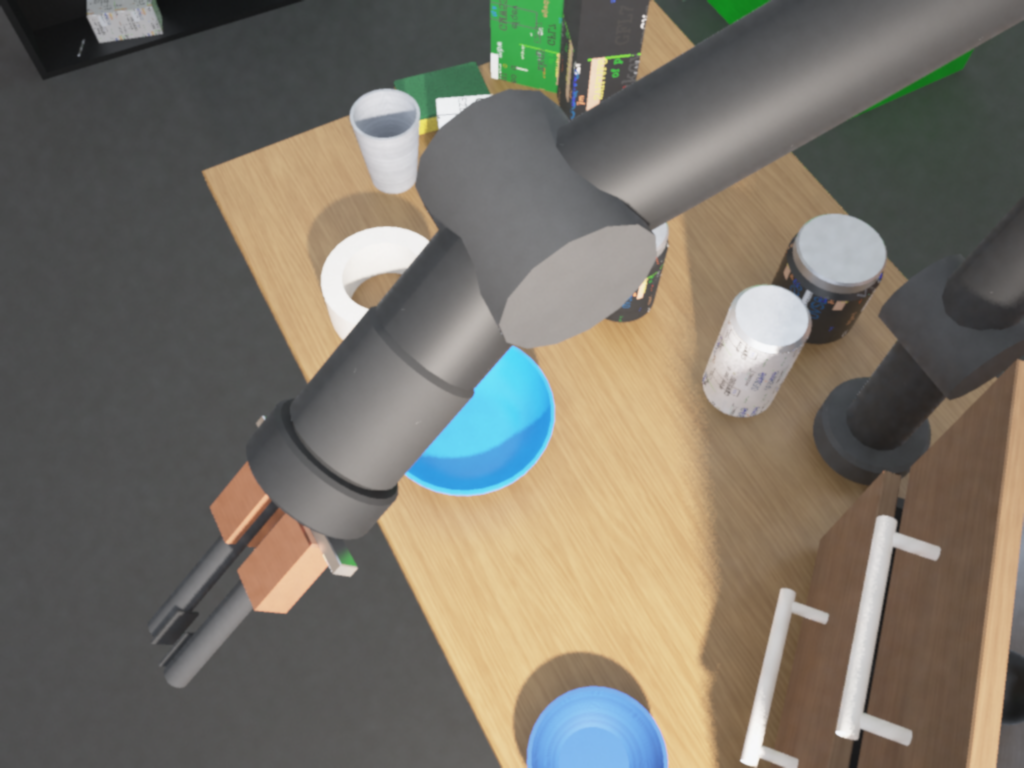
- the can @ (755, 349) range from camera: 0.73m
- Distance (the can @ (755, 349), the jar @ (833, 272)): 0.12m
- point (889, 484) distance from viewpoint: 0.63m
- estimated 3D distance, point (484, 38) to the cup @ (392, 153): 1.63m
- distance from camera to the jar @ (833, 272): 0.79m
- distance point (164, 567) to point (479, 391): 1.11m
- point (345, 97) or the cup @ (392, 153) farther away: point (345, 97)
